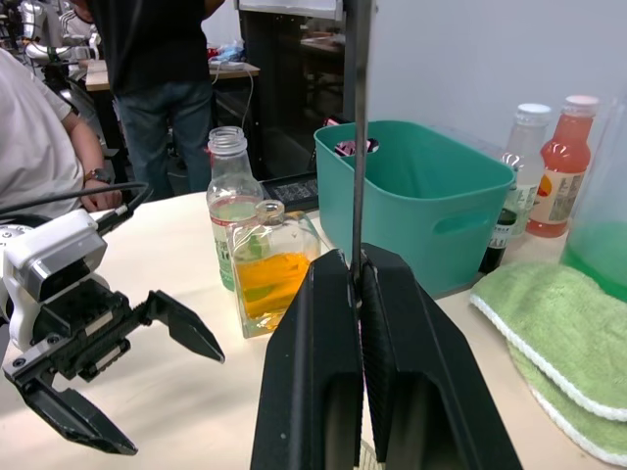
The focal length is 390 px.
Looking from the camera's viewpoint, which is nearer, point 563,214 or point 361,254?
point 361,254

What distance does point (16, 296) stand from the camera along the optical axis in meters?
0.217

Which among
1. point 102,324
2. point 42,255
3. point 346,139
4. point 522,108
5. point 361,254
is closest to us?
point 361,254

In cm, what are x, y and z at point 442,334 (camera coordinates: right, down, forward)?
(2.2, 1.7, 6.5)

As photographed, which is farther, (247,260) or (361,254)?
(247,260)

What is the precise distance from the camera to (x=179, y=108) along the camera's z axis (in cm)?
152.2

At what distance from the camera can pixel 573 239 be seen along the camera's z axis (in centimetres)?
44.2

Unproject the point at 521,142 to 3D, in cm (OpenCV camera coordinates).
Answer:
(26.1, -11.2, 47.8)

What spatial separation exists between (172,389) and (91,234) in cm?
20.0

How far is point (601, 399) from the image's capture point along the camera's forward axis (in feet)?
1.039

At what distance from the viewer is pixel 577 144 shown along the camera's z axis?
1.639 feet

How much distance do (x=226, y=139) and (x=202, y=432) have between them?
272 mm

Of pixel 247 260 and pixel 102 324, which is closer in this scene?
pixel 102 324

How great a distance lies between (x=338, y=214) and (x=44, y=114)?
3.255 ft

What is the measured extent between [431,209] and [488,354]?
0.543 ft

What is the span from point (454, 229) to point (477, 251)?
0.196 ft

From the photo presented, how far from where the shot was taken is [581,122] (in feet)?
1.600

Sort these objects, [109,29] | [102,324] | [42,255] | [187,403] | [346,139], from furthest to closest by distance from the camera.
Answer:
1. [109,29]
2. [346,139]
3. [187,403]
4. [102,324]
5. [42,255]

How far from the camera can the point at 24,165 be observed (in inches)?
39.62

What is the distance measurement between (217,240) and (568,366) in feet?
1.225

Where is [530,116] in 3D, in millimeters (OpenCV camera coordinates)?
(264, -141, 463)

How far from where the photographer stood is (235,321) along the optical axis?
431 mm

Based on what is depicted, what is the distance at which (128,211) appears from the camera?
0.877ft
